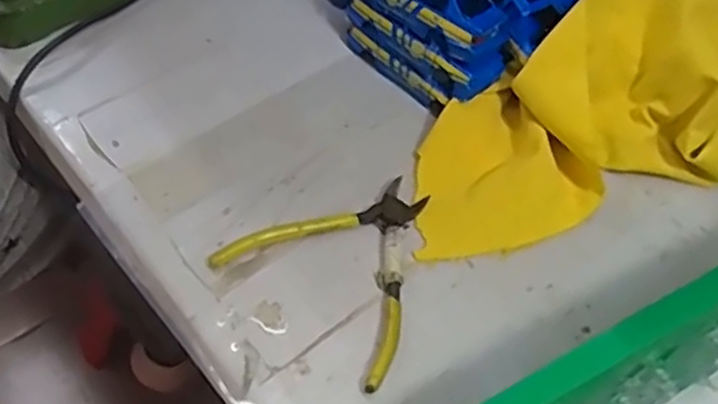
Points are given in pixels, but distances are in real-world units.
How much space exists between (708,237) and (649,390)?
6.97 inches

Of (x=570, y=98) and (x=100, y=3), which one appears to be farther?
(x=100, y=3)

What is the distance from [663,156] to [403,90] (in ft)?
0.657

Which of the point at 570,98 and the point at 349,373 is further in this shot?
the point at 570,98

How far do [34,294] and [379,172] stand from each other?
89.0cm

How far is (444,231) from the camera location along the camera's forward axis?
0.527 meters

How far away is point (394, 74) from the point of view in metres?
0.599

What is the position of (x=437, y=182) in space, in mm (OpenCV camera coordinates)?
(54, -15, 542)

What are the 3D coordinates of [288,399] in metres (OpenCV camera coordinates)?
(-0.042, 0.115, 0.442)

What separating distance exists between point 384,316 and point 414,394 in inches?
1.94

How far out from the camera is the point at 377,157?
55.7 cm

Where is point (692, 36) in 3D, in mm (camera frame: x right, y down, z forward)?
(237, -120, 553)

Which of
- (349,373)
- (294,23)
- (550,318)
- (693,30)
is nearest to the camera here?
(349,373)

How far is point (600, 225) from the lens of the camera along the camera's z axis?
0.547m

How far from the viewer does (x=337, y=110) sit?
58.2cm

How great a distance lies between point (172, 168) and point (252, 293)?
0.116 metres

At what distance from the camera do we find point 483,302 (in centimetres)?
49.9

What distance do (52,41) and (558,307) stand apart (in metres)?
0.435

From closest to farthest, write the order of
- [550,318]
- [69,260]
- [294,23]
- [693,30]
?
[550,318], [693,30], [294,23], [69,260]

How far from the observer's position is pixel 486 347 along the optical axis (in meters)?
0.482

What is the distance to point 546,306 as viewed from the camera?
505 mm

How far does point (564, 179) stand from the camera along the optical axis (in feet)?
1.806

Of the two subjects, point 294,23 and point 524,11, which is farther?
point 294,23
